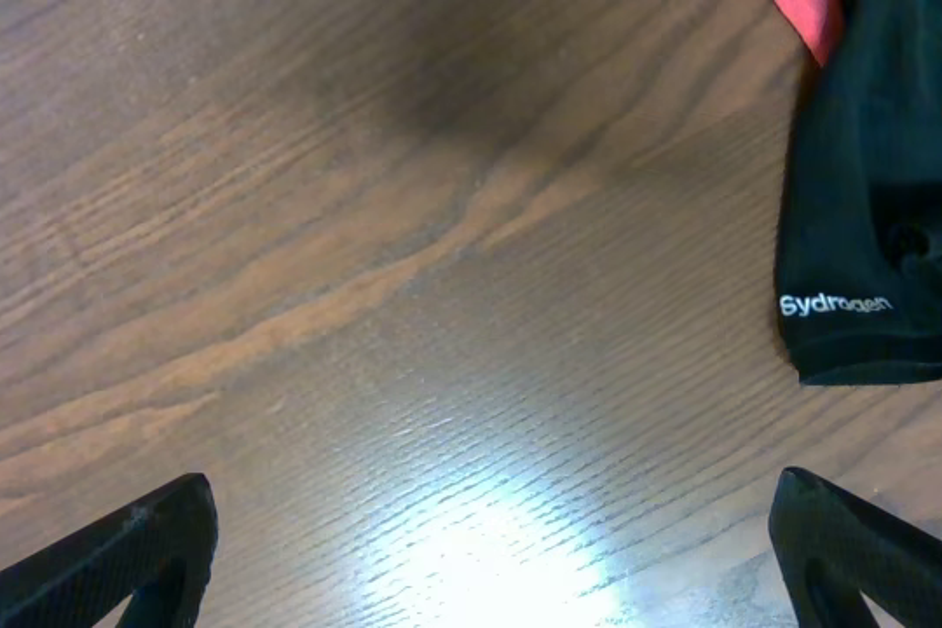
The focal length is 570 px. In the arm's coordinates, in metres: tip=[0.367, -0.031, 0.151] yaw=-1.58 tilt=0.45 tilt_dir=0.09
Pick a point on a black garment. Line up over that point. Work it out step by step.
Black garment: at (913, 175)
Going straight down, the gripper lands at: (506, 394)
Offset right in the picture ≈ 0.173 m
Offset up in the picture ≈ 0.096 m
Picture right, in the arm's axes = (cos(yaw), sin(yaw)) = (cos(-1.58), sin(-1.58)) = (-0.009, -1.000)
Picture up, in the arm's axes = (-sin(yaw), cos(yaw)) = (1.000, -0.009)
Move = offset right × picture right + offset up × picture up = 0.173 × (-0.009, -1.000) + 0.096 × (1.000, -0.009) = (0.094, -0.174) m
Goal = tip + move = (0.367, -0.031) + (0.094, -0.174) = (0.461, -0.205) m
Length of the move = √(0.094² + (-0.174)²) = 0.198 m
Lined up before the move (within 0.02 m)? 0.198 ≥ 0.02, so no
